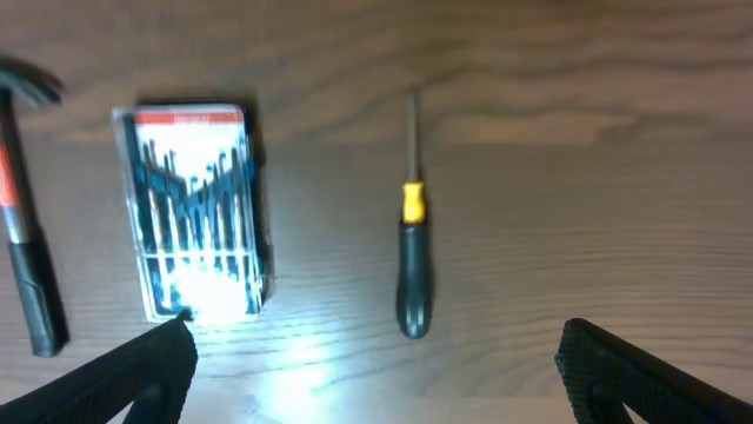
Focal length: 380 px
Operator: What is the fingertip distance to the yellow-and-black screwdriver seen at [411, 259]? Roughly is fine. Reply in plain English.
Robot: approx 14 centimeters
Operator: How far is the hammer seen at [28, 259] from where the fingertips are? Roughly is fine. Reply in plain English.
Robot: About 26 centimeters.
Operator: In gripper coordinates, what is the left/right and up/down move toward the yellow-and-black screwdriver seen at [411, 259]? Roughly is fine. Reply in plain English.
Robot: Shift 2 centimeters to the right and 5 centimeters down.
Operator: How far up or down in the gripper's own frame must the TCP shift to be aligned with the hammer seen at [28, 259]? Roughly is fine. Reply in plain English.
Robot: The gripper's vertical error to the hammer seen at [28, 259], expressed in its own frame, is 6 centimeters down.
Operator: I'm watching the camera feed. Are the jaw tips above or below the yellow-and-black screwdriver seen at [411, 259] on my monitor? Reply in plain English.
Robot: In the camera image, the jaw tips are below the yellow-and-black screwdriver seen at [411, 259].
